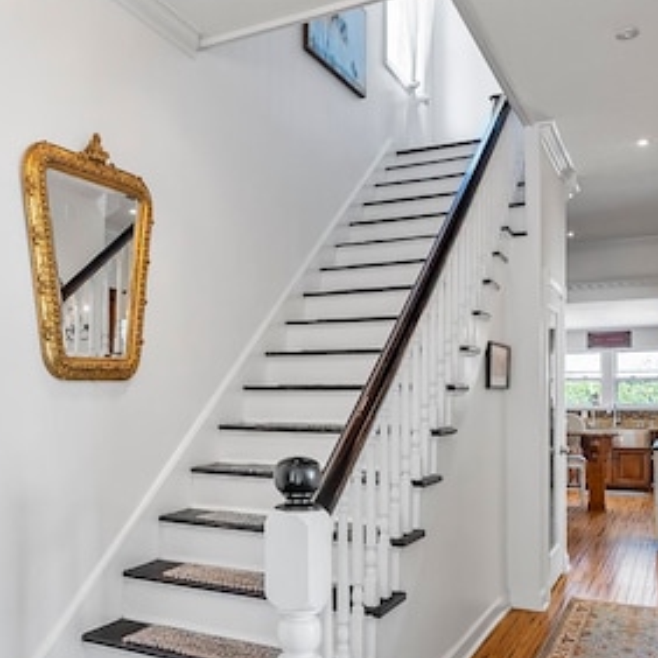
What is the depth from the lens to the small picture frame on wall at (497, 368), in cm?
434.4
